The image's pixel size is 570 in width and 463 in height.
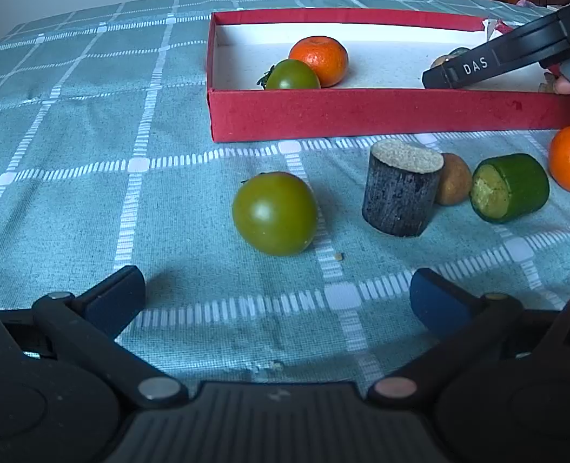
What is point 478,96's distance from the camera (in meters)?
0.229

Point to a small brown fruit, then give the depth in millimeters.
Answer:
[453,186], 186 millimeters

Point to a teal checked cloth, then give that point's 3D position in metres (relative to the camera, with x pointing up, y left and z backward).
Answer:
(20, 211), at (0.006, 0.146, -0.188)

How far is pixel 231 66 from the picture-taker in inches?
12.58

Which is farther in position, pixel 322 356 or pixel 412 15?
pixel 412 15

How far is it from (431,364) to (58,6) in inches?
35.10

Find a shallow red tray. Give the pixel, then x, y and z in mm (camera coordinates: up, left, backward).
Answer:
[371,113], at (70, -53, -231)

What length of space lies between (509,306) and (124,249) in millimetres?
156

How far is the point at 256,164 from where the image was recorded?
223 millimetres

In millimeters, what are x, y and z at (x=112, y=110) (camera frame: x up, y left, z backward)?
(86, 128, -269)

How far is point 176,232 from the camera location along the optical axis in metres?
0.184

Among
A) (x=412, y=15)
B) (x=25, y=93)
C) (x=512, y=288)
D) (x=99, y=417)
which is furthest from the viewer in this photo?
(x=412, y=15)

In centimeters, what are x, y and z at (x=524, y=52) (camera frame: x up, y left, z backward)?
(9.3, -13.3, -17.6)

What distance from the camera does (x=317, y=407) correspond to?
0.061 metres

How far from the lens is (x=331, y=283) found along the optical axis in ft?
0.541

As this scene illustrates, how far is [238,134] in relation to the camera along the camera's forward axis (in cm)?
23.1

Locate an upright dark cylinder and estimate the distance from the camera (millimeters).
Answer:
(401, 189), 169 millimeters

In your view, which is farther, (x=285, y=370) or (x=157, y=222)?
(x=157, y=222)

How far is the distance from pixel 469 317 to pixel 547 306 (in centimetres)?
8.4

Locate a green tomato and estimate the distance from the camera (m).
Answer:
(275, 213), 0.155 m

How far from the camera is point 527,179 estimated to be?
0.173 metres

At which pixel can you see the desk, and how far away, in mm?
[63,135], 245 mm

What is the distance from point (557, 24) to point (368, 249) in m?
0.157
